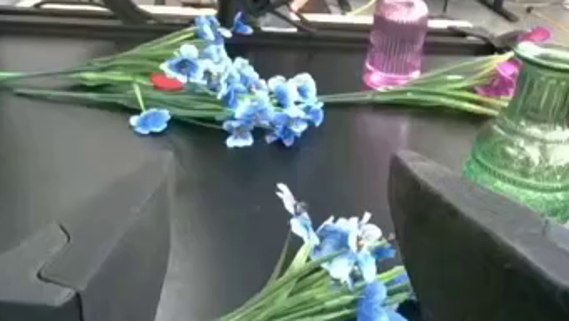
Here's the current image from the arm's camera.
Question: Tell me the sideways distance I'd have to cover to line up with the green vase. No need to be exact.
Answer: Right by 17 centimeters.

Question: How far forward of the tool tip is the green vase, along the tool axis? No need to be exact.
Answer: Approximately 21 centimeters.

